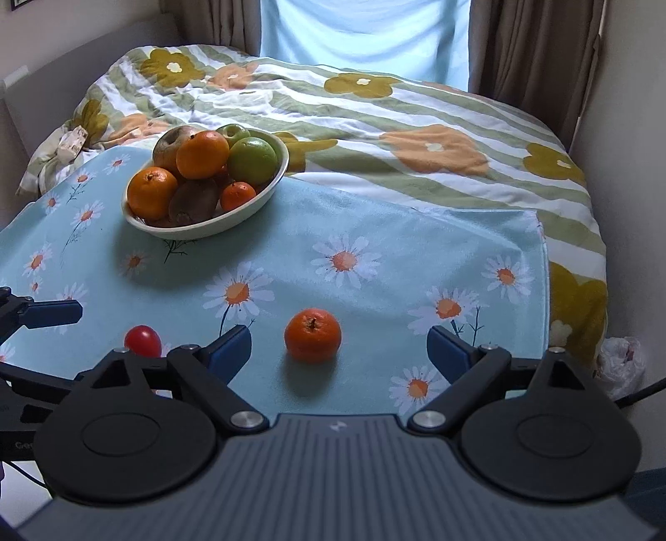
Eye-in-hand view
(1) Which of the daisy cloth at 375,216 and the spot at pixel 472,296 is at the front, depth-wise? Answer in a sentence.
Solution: Between the daisy cloth at 375,216 and the spot at pixel 472,296, the one more in the foreground is the spot at pixel 472,296.
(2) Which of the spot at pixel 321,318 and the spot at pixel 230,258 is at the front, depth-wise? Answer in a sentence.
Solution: Between the spot at pixel 321,318 and the spot at pixel 230,258, the one more in the foreground is the spot at pixel 321,318.
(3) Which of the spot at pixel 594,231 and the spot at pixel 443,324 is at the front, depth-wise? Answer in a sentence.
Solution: Between the spot at pixel 594,231 and the spot at pixel 443,324, the one more in the foreground is the spot at pixel 443,324.
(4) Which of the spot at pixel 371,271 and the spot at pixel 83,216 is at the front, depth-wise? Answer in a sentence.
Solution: Between the spot at pixel 371,271 and the spot at pixel 83,216, the one more in the foreground is the spot at pixel 371,271.
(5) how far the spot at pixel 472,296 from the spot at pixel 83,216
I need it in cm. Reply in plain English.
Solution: Straight-line distance, the spot at pixel 472,296 to the spot at pixel 83,216: 48.6 centimeters.
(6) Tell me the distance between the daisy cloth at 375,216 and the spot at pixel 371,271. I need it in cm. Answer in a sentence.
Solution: distance from the daisy cloth at 375,216 to the spot at pixel 371,271 is roughly 7.0 centimeters
